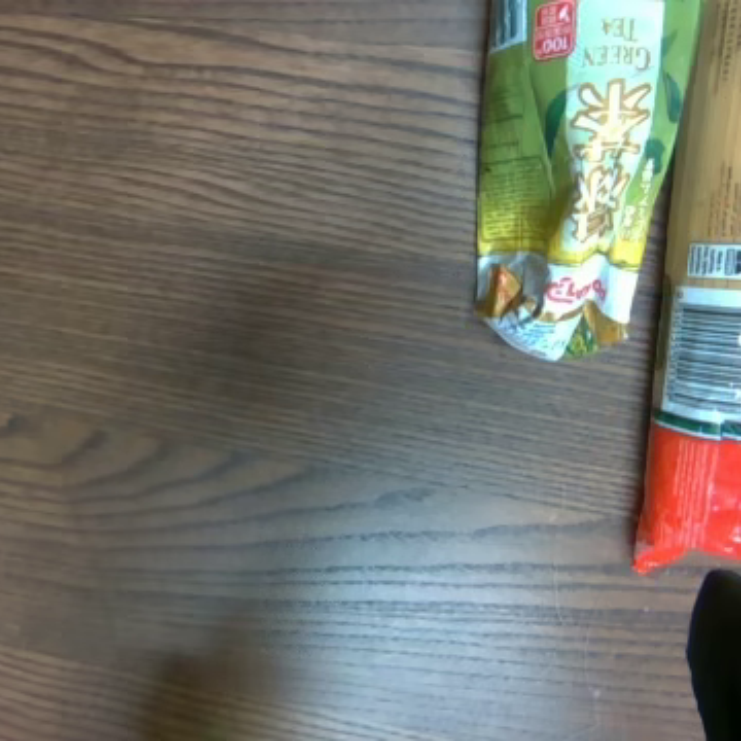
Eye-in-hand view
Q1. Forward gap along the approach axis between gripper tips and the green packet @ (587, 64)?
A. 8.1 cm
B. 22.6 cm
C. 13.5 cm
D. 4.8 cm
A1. C. 13.5 cm

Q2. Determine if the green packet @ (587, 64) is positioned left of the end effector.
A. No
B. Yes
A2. A. No

